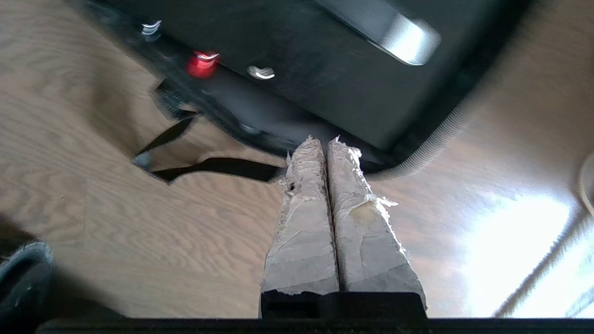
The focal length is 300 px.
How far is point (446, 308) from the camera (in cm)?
58.8
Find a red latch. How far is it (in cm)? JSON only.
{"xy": [203, 61], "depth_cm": 21.9}
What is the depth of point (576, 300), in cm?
61.3
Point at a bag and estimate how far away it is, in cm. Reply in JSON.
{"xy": [359, 70], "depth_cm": 23.9}
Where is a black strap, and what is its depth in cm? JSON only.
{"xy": [232, 166], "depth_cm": 39.5}
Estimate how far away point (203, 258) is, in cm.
47.8
